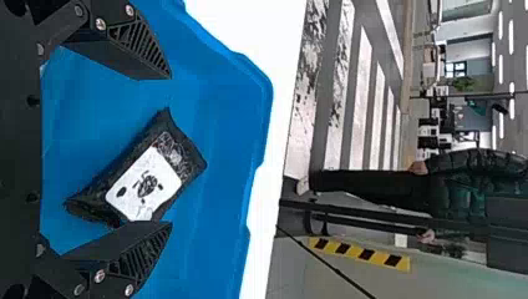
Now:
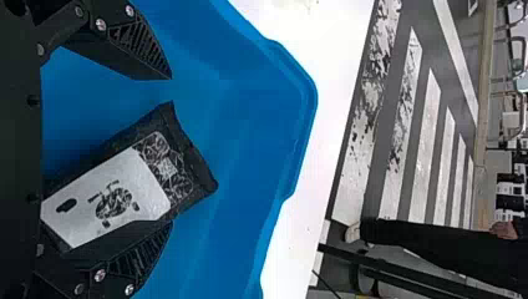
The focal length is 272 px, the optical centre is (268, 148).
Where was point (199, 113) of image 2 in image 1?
[185, 110]
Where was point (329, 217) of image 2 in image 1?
[283, 175]
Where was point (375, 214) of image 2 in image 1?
[321, 167]
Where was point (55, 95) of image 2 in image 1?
[87, 114]
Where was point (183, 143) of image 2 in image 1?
[180, 137]
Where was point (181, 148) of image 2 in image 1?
[179, 140]
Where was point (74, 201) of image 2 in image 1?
[124, 188]
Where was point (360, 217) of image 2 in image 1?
[308, 171]
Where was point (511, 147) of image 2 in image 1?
[429, 95]
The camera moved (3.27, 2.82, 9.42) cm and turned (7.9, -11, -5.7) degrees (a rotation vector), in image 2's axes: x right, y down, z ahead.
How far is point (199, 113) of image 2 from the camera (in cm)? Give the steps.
Match in image 1: (185, 110)
Lens distortion: small
Without the rotation = (185, 110) rotated by (-7.9, 11, 5.7) degrees = (242, 143)
Shift in x = 242 − 199 = 43 px
Pixels from centre = 242 − 268 = -26 px
Depth = (focal length × move right − pixels from centre × move ahead) ÷ shift = (272 × 3.27 − (-26) × 9.42) ÷ 43 = (889.44 − (-244.92)) ÷ 43 = 1134.36 ÷ 43 = 26.4 cm
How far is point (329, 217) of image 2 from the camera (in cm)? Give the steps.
Match in image 1: (283, 175)
Lens distortion: small
Without the rotation = (283, 175) rotated by (-7.9, 11, 5.7) degrees = (333, 219)
Shift in x = 333 − 329 = 4 px, too small to triangulate
Depth by eye ≈ 179.1 cm
